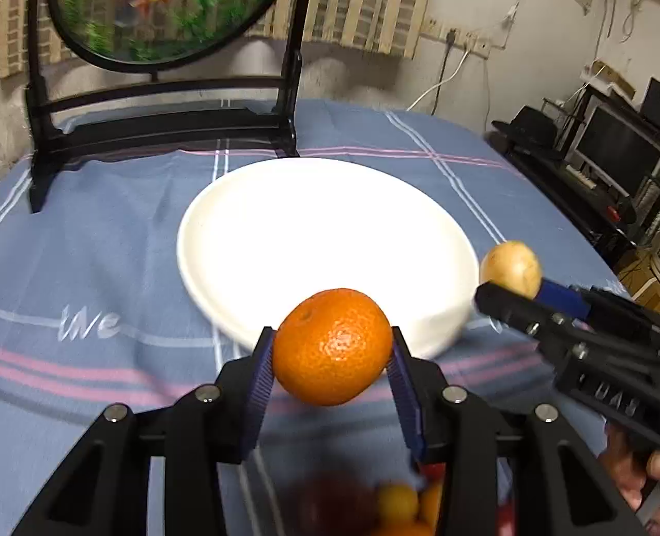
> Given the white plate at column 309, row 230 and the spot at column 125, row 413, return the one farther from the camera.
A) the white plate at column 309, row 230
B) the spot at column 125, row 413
A
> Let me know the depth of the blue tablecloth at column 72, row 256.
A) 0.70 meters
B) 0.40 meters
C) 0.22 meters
C
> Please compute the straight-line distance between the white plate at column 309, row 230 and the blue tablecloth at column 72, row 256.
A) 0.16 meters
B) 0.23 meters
B
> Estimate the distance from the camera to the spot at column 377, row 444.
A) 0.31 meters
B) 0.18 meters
B
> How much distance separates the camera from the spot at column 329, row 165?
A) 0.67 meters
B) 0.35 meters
B
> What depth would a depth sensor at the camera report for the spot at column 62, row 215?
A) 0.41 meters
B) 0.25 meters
B
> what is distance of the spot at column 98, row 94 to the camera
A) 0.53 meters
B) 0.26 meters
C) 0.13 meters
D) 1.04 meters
B
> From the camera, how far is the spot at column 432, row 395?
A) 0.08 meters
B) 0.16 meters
A
